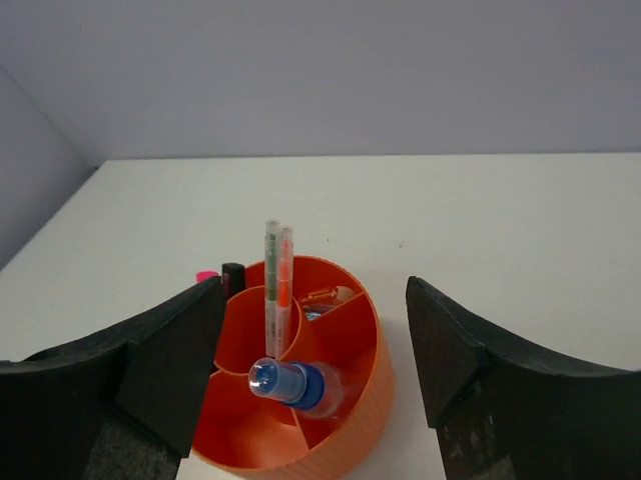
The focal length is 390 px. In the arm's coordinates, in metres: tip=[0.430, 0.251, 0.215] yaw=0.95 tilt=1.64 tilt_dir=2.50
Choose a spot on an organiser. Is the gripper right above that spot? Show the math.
Organiser: pixel (254, 437)
Where the gripper would land: (374, 399)
Error right in the picture ~ -0.102 m
Error up in the picture ~ 0.006 m (measured parallel to the ground, though from here the point appears below the landing spot)
Picture right, in the arm's axes = (cos(yaw), sin(yaw)) = (cos(0.95), sin(0.95)) = (0.582, 0.813)
Picture up, in the arm's axes = (-sin(yaw), cos(yaw)) = (-0.813, 0.582)
Move = error right * picture right + error up * picture up = -0.102 * (0.582, 0.813) + 0.006 * (-0.813, 0.582) = (-0.064, -0.079) m
New position = tip + move = (0.430, 0.251) + (-0.064, -0.079) = (0.366, 0.172) m
Distance to move = sqrt((-0.064)**2 + (-0.079)**2) = 0.102 m
Lined up (within 0.02 m)? 0.102 >= 0.02, so no
